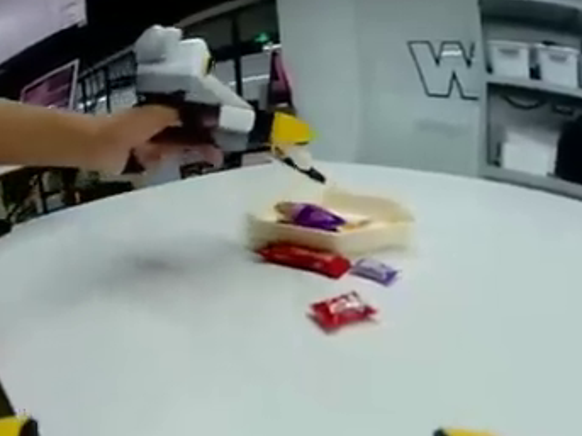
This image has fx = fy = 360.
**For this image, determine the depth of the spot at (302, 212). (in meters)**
Somewhere near 0.394 m.

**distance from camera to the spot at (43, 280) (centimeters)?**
Roughly 31.1 cm from the viewpoint.

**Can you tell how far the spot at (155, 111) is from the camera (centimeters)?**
Close to 31.3 cm.

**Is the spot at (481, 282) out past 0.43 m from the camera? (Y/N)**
N

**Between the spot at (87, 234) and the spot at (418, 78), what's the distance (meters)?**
Looks like 2.558 m.

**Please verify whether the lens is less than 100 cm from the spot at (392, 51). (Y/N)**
N

